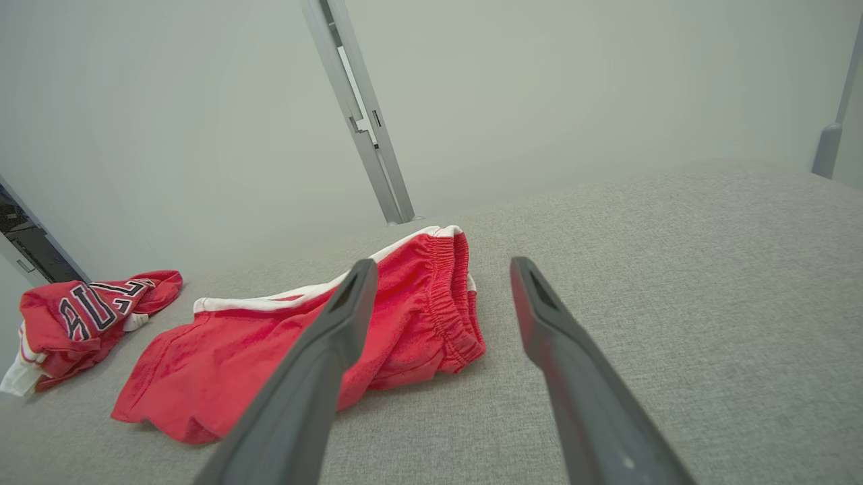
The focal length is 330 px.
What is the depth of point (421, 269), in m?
0.264
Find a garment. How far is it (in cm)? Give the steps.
Position in the image: (79, 314)
Opposite edges: (64, 282), (103, 359)
Size in pixels = √((103 - 64)² + (359 - 282)²) = 86 px
Real size ≈ 10.2 cm
Depth = focal length × real size / size in pixels = 330 × 10.2 / 86 = 39.1 cm
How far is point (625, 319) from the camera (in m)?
0.236
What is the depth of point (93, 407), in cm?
31.7
